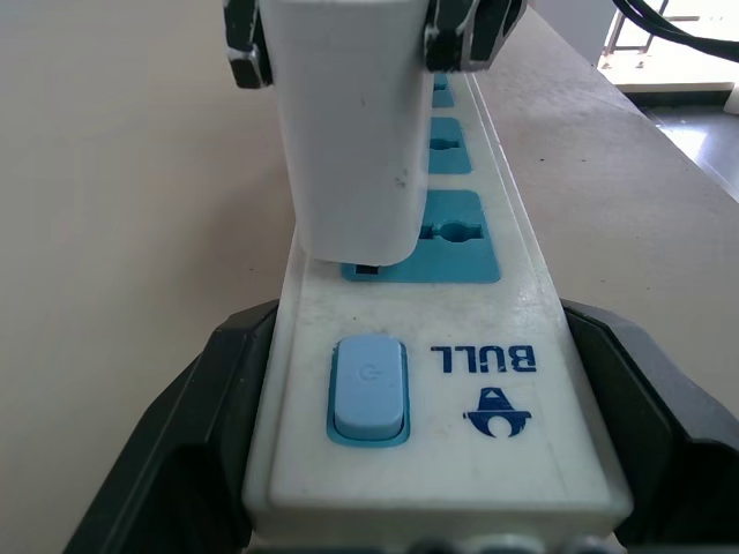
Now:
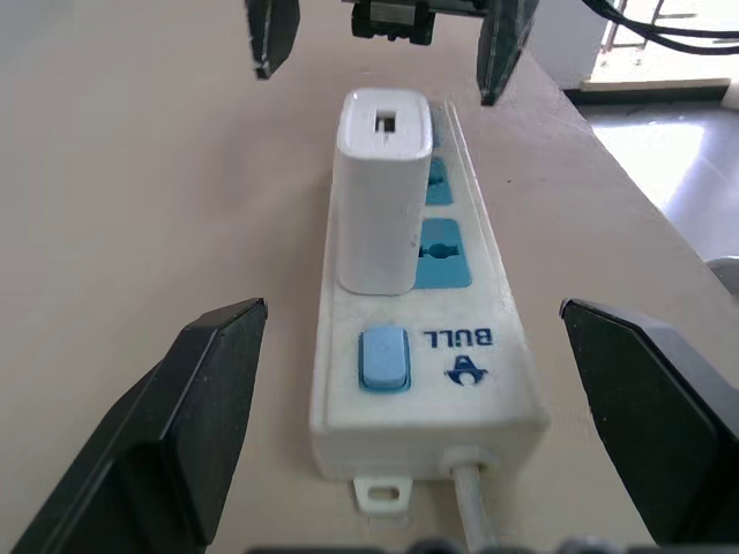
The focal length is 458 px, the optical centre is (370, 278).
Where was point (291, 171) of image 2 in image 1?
[276, 143]
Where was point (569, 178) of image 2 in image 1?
[613, 158]
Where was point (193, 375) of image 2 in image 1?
on the gripper
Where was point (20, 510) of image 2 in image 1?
out of view
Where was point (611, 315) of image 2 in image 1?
on the gripper
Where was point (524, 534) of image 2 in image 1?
out of view
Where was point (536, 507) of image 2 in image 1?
out of view
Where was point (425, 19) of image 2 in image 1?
out of view
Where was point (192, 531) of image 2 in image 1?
on the gripper
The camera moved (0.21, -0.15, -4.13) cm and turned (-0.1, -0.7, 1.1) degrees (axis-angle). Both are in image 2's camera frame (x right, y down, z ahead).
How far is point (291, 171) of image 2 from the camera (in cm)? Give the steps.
In image 1: (276, 143)
Lens distortion: small
Corrected for the turn = (276, 143) rotated by (0.1, 0.7, -1.1) degrees = (279, 144)
Parallax in y = 144 - 171 = -27 px
Pixels from centre = 144 - 278 = -134 px
Depth = (focal length · move down - pixels from centre · move ahead) / parallax = (458 · (-0.15) - (-134) · (-4.13)) / (-27) = (-68.7 - 553.42) / (-27) = -622.12 / (-27) = 23.0 cm
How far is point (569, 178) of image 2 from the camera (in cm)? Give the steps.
In image 1: (613, 158)
Lens distortion: small
Corrected for the turn = (613, 158) rotated by (0.1, 0.7, -1.1) degrees = (618, 152)
Parallax in x = 618 - 569 = 49 px
Pixels from centre = 618 - 370 = 248 px
Depth = (focal length · move right - pixels from centre · move ahead) / parallax = (458 · 0.21 - 248 · (-4.13)) / 49 = (96.18 - (-1024.24)) / 49 = 1120.42 / 49 = 22.9 cm
